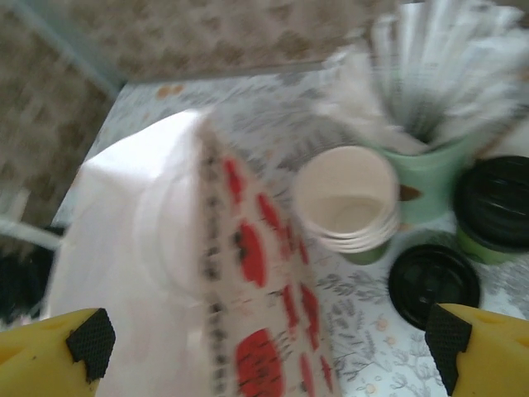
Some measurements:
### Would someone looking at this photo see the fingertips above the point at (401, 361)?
Yes.

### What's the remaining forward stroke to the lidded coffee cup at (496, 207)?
16.5 centimetres along the approach axis.

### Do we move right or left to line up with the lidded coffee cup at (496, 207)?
Right, no doubt.

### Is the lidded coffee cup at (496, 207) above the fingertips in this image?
Yes.

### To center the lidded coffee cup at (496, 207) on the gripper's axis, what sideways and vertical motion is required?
Move 19.0 centimetres right and 4.7 centimetres down.

